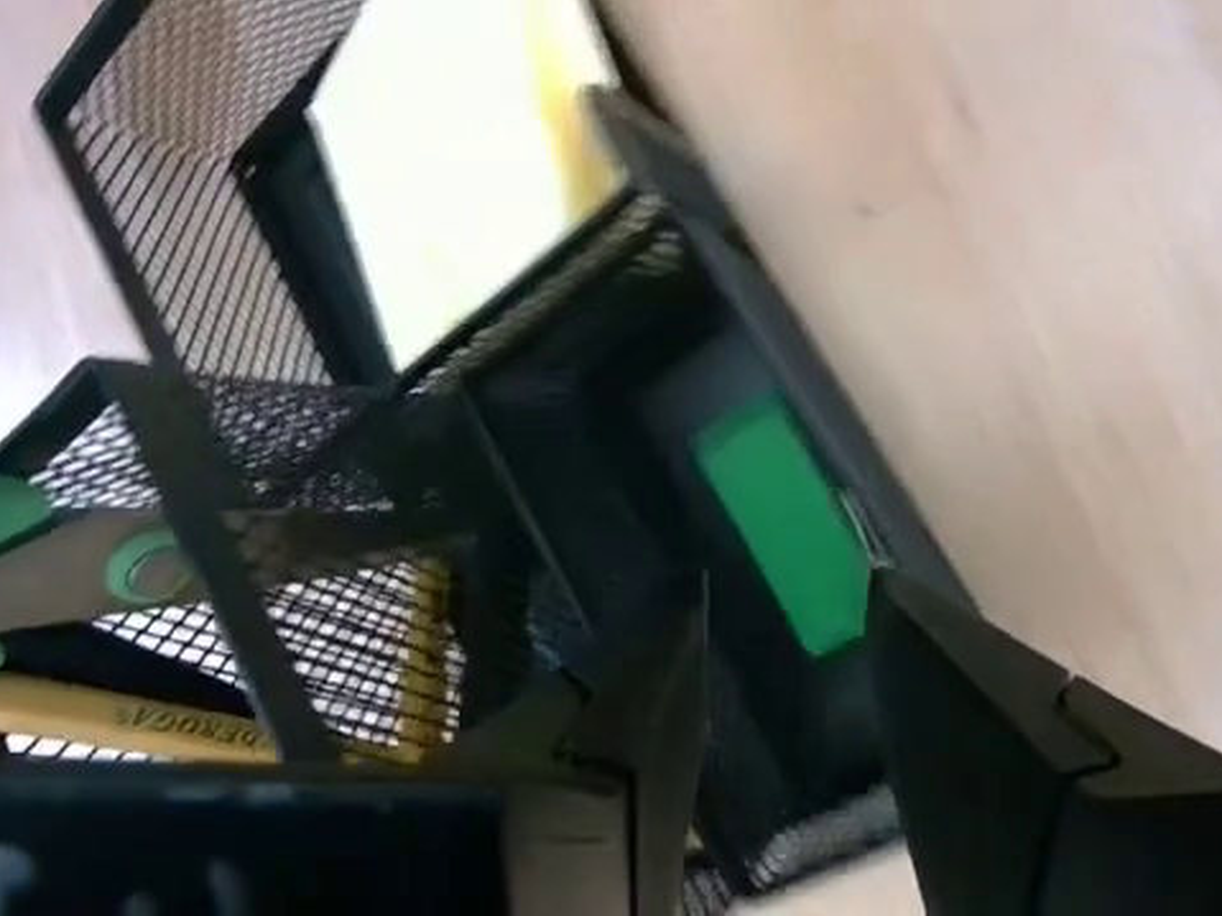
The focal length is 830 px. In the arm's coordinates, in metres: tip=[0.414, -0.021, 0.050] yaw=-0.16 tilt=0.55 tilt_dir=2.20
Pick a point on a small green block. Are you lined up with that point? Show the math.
Small green block: pixel (781, 531)
Where the gripper would land: (877, 573)
Error right in the image ≈ -0.016 m
Error up in the image ≈ 0.009 m
Image right, in the arm's axes = (cos(yaw), sin(yaw)) = (cos(-0.16), sin(-0.16)) = (0.987, -0.159)
Image up, in the arm's axes = (-sin(yaw), cos(yaw)) = (0.159, 0.987)
Move = error right × image right + error up × image up = -0.016 × (0.987, -0.159) + 0.009 × (0.159, 0.987) = (-0.014, 0.011) m
New position = tip + move = (0.414, -0.021) + (-0.014, 0.011) = (0.400, -0.010) m
Length of the move = √((-0.014)² + 0.011²) = 0.018 m
Lined up (within 0.02 m)? 0.018 < 0.02, so yes
